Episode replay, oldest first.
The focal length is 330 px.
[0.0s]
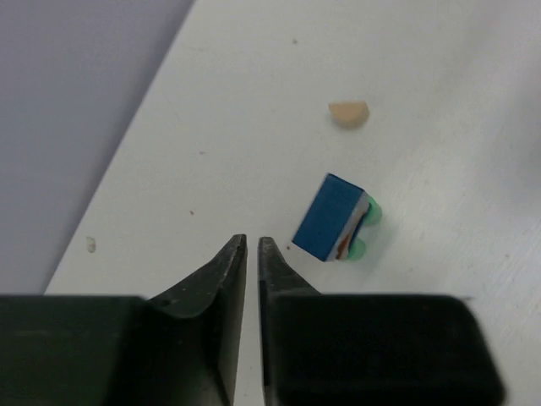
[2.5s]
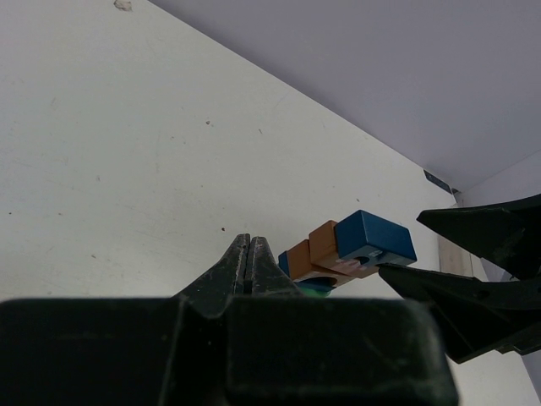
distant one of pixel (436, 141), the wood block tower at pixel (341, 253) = pixel (436, 141)
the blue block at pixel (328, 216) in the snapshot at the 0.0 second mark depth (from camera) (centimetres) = 24.1
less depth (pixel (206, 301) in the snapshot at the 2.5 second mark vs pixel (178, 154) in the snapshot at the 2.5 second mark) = pixel (206, 301) in the snapshot at the 2.5 second mark
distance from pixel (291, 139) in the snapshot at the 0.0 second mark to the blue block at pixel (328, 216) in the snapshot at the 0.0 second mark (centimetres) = 22.5
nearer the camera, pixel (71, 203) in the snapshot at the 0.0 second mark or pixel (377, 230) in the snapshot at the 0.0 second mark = pixel (377, 230) in the snapshot at the 0.0 second mark
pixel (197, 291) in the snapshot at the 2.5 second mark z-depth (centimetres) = 8.4
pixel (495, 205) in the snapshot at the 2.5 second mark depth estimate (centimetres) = 25.3
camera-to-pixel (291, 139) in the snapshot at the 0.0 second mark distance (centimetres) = 44.3
